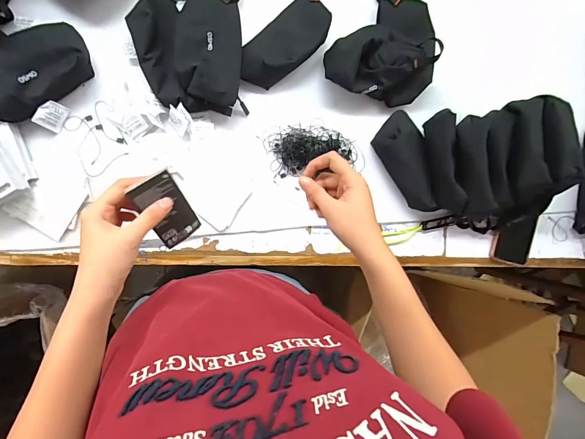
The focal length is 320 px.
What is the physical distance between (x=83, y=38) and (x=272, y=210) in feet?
1.37

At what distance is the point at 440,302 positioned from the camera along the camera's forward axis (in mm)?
1288

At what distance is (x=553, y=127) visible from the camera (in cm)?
56.1

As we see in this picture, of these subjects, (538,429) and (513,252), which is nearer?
(513,252)

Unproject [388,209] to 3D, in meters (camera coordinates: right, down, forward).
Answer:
(0.180, -0.020, 0.626)

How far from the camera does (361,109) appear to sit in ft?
2.01

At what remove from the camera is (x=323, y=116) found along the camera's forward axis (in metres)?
0.60

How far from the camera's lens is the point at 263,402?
19.1cm

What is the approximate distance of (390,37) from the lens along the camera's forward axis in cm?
58.6

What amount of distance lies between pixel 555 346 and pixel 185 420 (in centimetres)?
103.8

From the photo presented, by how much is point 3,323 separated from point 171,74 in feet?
2.02

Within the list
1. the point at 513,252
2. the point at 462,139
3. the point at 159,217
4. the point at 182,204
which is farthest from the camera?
the point at 513,252

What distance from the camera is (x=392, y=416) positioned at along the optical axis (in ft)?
0.61

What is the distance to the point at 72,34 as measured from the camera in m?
0.48

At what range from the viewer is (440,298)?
129.8 cm

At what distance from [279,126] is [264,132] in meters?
0.03

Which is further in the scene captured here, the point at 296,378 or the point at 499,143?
the point at 499,143

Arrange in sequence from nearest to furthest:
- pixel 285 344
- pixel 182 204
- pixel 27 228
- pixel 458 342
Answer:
pixel 285 344
pixel 182 204
pixel 27 228
pixel 458 342

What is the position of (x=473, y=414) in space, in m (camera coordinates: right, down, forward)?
(0.145, 0.157, 0.266)

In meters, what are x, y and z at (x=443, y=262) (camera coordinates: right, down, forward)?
(0.293, 0.085, 0.649)

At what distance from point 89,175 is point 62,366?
0.34 m

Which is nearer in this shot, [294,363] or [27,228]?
[294,363]

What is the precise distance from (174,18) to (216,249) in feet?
1.25
